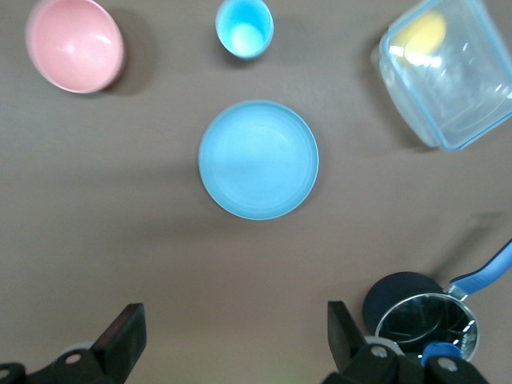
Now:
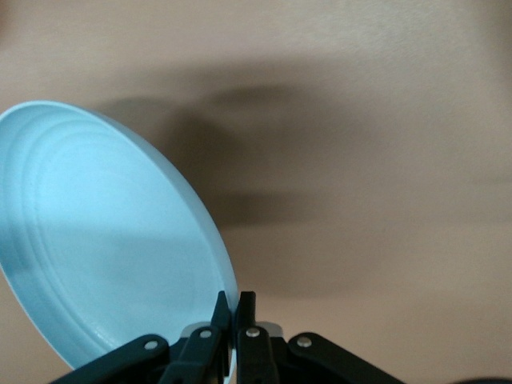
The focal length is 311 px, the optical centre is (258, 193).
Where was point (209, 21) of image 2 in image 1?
[252, 81]
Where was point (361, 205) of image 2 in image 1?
[323, 168]
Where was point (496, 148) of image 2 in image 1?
[380, 138]
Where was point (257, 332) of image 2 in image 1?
on the gripper
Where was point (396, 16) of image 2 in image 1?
[331, 82]
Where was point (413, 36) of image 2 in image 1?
[339, 90]
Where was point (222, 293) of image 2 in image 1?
on the gripper
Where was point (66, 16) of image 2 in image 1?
[184, 77]
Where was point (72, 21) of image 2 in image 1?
[186, 79]
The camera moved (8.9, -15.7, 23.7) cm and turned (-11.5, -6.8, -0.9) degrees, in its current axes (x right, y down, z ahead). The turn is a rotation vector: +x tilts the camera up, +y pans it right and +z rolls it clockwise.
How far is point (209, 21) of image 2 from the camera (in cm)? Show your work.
Same point in image 1: (252, 81)
Lens distortion: small
With the camera's turn undone = (252, 81) rotated by (11.5, 6.8, 0.9) degrees = (293, 3)
Shift in x = 293 - 209 = 84 px
Pixels from centre = 293 - 258 = 35 px
Depth = (focal length * move right - pixels from centre * move ahead) / shift = (311 * 8.9 - 35 * 23.7) / 84 = (2767.9 - 829.5) / 84 = 1938.4 / 84 = 23.1 cm
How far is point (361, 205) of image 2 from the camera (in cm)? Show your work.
Same point in image 1: (323, 168)
Lens distortion: small
With the camera's turn undone = (323, 168) rotated by (11.5, 6.8, 0.9) degrees = (367, 103)
Shift in y = 103 - 205 = -102 px
Pixels from centre = 103 - 193 = -90 px
Depth = (focal length * move down - pixels from centre * move ahead) / shift = (311 * (-15.7) - (-90) * 23.7) / (-102) = (-4882.7 - (-2133)) / (-102) = -2749.7 / (-102) = 27.0 cm
